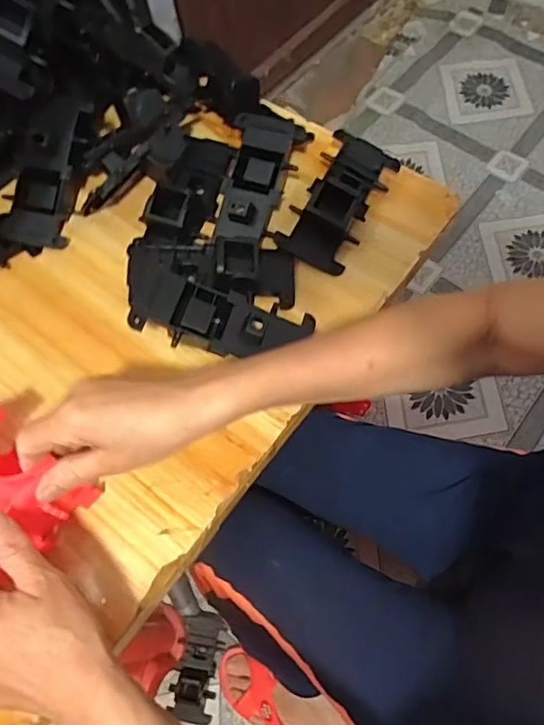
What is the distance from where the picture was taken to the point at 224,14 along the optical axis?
1.38 metres

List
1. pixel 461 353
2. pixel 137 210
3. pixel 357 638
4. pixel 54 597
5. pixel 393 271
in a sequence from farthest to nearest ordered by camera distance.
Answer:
pixel 137 210, pixel 393 271, pixel 357 638, pixel 461 353, pixel 54 597

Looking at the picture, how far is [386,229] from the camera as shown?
527mm

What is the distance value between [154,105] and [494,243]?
865 mm

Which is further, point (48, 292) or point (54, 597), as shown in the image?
point (48, 292)

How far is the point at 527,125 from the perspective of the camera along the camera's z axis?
1348mm

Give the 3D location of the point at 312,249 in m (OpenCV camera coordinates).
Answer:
(0.042, -0.106, 0.515)

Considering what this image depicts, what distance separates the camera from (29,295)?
1.751 feet

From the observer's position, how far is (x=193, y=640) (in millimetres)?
843

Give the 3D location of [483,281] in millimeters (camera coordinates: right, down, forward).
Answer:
(464, -171, 1136)

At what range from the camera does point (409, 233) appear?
0.53 meters

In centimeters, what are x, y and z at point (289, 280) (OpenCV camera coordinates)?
(1.9, -7.4, 49.7)

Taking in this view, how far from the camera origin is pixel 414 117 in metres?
1.36

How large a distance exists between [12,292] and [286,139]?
0.30 metres

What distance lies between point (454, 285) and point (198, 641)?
840mm

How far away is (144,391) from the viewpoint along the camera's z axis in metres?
0.34

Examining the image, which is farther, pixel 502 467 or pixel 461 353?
pixel 502 467

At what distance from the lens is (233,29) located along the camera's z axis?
4.643 ft

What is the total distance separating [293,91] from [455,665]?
144.6 centimetres

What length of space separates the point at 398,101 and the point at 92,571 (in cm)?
136.4

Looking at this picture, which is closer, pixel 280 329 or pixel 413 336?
pixel 413 336

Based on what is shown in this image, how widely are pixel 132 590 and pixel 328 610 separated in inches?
6.96

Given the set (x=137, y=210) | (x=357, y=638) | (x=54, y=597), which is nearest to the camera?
(x=54, y=597)
